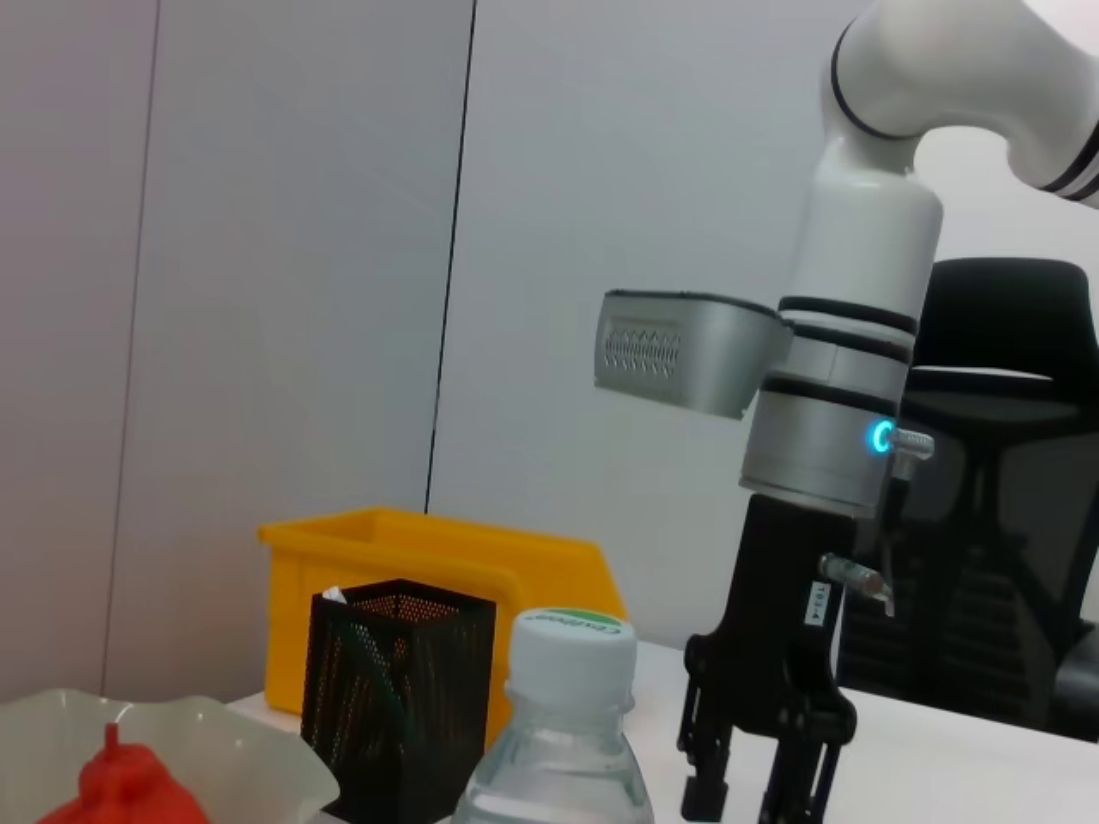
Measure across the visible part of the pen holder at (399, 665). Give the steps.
Actual size ≈ 9.6 cm
Edges: (303, 695), (487, 710)
Size in pixels = √((487 − 303)² + (710 − 695)²) = 185 px
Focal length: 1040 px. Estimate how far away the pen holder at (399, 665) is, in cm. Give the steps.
Distance = focal length × actual size / size in pixels = 1040 × 9.6 / 185 = 54.0 cm
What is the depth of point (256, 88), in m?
0.73
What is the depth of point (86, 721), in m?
0.51
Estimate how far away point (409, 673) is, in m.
0.51
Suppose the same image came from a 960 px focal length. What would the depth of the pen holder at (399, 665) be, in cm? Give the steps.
Distance = focal length × actual size / size in pixels = 960 × 9.6 / 185 = 49.8 cm
